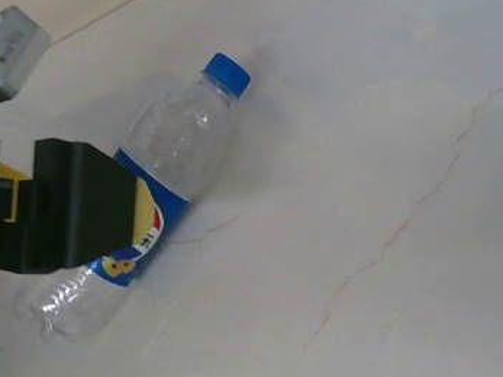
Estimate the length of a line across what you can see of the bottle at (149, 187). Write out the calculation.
True span ≈ 26.4 cm
Opposite edges: (46, 338), (235, 64)
Apparent span = √((235 − 46)² + (338 − 64)²) = 333 px
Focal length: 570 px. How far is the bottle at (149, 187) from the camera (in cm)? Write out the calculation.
Distance = focal length × true span ÷ apparent span = 570 × 26.4 ÷ 333 = 45.2 cm
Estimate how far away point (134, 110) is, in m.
0.505
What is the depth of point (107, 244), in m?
0.280
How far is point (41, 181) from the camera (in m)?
0.259
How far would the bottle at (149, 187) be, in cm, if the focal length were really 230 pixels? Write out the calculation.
Distance = focal length × true span ÷ apparent span = 230 × 26.4 ÷ 333 = 18.2 cm
